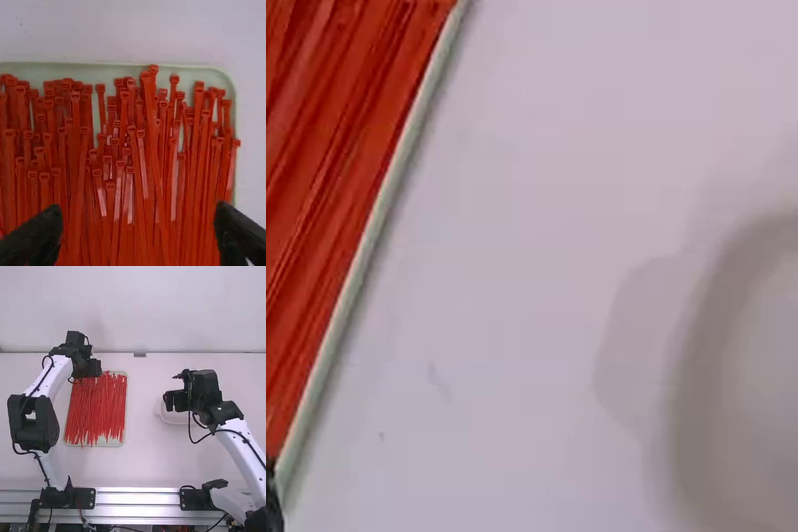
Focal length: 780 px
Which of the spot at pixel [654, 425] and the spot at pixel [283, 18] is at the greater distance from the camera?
the spot at pixel [283, 18]
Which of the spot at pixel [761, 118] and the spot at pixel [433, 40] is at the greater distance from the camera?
the spot at pixel [433, 40]
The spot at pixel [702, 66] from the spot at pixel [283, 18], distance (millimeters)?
It comes to 216 millimeters.
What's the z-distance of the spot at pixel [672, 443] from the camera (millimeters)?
That's 308 millimeters.
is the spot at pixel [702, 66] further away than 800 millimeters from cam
No
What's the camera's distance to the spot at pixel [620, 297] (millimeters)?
Roughly 329 millimeters.
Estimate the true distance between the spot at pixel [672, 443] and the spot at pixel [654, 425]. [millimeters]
That's roughly 10 millimeters.
